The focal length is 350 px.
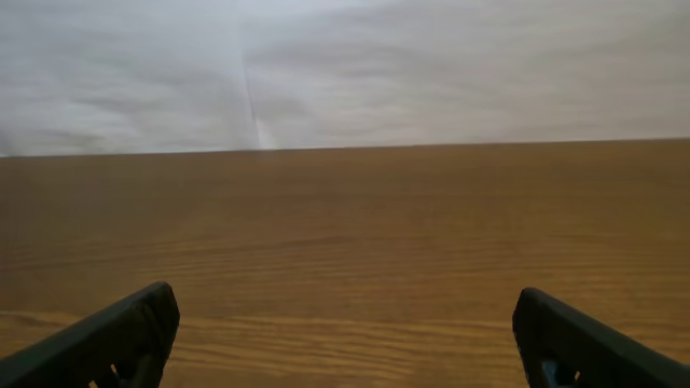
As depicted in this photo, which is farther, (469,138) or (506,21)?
(469,138)

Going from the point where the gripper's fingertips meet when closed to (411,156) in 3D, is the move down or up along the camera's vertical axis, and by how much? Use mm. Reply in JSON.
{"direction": "up", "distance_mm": 100}

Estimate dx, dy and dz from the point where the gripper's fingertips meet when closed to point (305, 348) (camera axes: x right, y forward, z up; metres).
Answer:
(-0.033, 0.202, -0.099)

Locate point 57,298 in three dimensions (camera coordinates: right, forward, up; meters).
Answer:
(-0.304, 0.373, -0.107)

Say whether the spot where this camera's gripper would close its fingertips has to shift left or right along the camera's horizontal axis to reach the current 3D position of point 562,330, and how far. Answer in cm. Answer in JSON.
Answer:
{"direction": "right", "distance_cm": 4.8}

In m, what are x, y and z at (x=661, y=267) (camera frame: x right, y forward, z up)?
(0.319, 0.351, -0.070)

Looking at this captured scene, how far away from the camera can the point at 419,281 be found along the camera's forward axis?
358 millimetres

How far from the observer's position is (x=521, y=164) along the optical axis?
1.810 ft

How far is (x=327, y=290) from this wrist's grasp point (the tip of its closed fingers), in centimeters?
26.6

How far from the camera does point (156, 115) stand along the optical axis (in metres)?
0.651

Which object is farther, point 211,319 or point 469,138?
point 469,138

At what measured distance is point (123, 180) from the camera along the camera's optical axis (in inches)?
23.49

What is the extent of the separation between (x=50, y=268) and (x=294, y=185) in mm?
318

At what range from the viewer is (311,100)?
60.9cm

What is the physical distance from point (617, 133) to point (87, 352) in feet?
2.443

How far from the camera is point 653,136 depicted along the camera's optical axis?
23.20 inches

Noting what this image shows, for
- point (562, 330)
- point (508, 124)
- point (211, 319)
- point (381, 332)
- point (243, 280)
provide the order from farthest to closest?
point (508, 124) > point (243, 280) > point (211, 319) > point (381, 332) > point (562, 330)

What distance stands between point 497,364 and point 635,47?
0.527m

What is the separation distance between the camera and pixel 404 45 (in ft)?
1.792

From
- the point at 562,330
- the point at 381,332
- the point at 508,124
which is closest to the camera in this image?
the point at 562,330

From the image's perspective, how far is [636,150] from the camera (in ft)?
1.842

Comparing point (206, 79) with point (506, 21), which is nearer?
point (506, 21)

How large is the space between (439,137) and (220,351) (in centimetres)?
48.7

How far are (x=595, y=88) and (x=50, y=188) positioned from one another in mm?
909

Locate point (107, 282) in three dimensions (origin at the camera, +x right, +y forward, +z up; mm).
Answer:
(-261, 387, -94)

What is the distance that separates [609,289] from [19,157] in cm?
101.3

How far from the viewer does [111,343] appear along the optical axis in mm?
73
